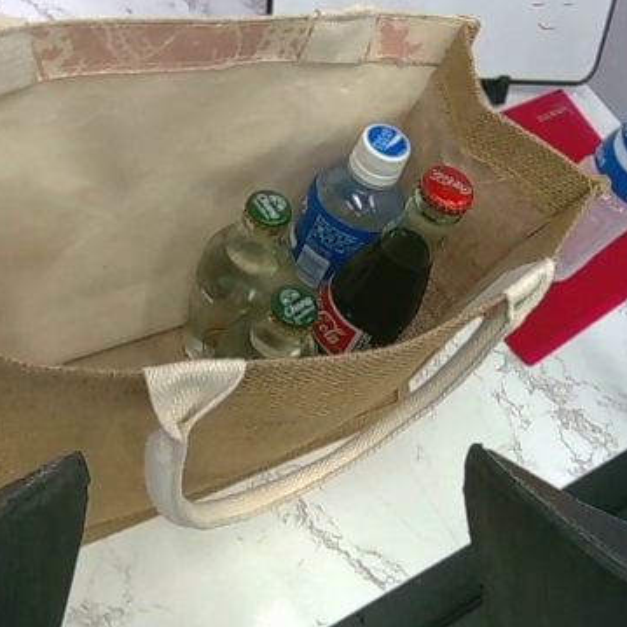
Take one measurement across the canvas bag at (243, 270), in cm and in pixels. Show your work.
Real size ≈ 24.5 cm
Endpoints: (137, 19), (329, 473)
Apparent size = √((329 − 137)² + (473 − 19)²) = 493 px
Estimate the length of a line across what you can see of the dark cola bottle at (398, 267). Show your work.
Real size ≈ 3.9 cm
Endpoints: (370, 243), (424, 290)
Apparent size = √((424 − 370)² + (290 − 243)²) = 72 px
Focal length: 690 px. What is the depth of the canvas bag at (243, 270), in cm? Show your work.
Distance from the camera = focal length × real size / apparent size = 690 × 24.5 / 493 = 34.3 cm
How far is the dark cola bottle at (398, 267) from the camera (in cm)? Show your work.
Distance from the camera = focal length × real size / apparent size = 690 × 3.9 / 72 = 37.4 cm
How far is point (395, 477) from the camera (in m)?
0.53
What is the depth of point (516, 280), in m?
0.30
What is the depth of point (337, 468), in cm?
37.9
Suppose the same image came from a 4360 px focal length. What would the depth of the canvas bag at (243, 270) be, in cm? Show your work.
Distance from the camera = focal length × real size / apparent size = 4360 × 24.5 / 493 = 216.7 cm
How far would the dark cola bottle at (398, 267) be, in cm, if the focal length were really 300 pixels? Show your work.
Distance from the camera = focal length × real size / apparent size = 300 × 3.9 / 72 = 16.2 cm
